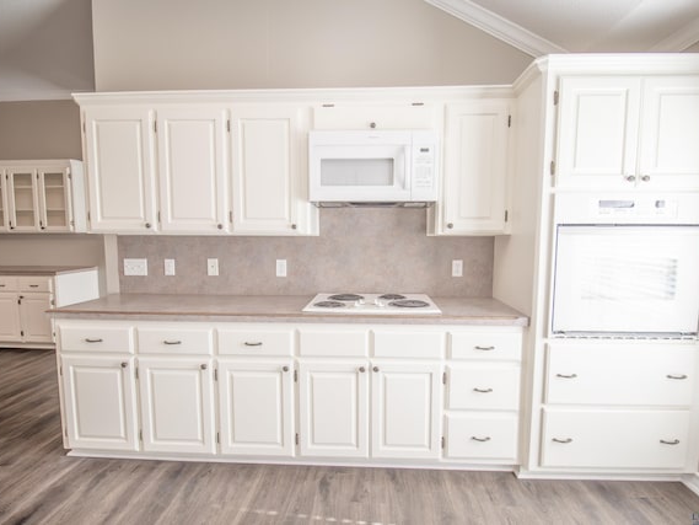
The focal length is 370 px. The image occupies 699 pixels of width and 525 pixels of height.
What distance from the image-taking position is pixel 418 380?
80.4 inches

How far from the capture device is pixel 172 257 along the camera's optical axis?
8.82 feet

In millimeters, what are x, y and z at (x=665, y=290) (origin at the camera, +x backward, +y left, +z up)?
(-1878, -1623, -145)

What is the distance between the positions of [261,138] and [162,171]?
653 mm

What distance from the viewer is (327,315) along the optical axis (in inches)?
80.3

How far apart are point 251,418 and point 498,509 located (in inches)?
54.2

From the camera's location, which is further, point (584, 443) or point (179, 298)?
point (179, 298)

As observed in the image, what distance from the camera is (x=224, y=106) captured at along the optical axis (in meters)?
2.27

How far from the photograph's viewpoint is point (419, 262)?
2.60m

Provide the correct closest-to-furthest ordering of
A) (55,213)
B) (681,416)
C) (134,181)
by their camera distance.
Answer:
(681,416), (134,181), (55,213)

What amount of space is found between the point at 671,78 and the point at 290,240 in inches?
90.4

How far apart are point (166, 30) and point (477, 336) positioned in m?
2.86

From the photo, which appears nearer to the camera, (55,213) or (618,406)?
(618,406)

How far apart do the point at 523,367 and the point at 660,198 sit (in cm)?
109

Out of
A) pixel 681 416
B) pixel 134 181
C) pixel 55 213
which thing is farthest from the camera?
pixel 55 213

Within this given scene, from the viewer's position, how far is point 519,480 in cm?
205

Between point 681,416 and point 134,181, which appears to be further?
point 134,181

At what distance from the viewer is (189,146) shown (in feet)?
7.56

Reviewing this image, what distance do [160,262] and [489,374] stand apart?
7.63 ft

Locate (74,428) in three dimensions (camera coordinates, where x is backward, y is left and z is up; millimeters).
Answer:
(-2224, 1636, -986)

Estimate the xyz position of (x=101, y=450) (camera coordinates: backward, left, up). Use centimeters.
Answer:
(-226, 150, -113)

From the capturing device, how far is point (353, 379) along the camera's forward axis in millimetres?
2060

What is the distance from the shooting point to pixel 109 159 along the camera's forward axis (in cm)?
235
